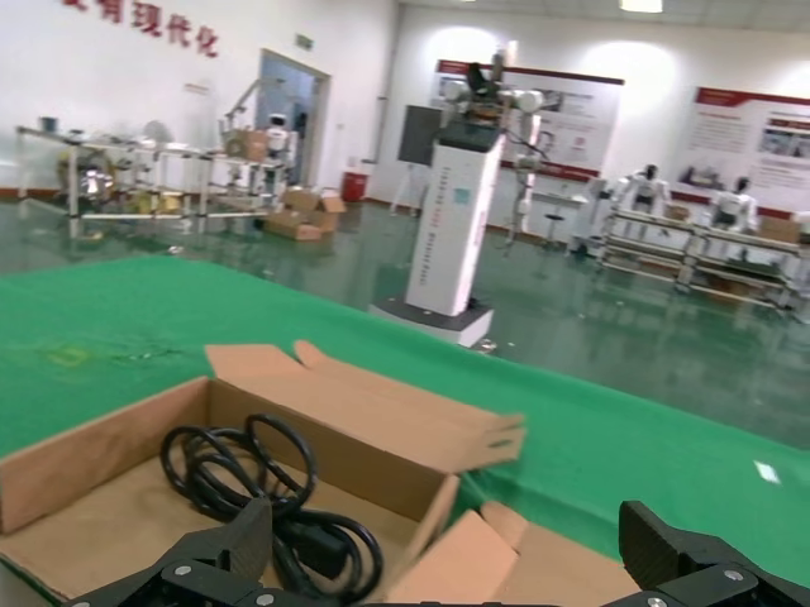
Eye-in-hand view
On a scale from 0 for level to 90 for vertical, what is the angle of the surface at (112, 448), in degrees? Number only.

86

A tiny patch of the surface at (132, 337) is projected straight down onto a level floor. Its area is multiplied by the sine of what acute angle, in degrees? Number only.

90

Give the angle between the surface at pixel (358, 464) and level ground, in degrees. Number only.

81

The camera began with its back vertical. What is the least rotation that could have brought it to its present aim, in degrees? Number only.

17

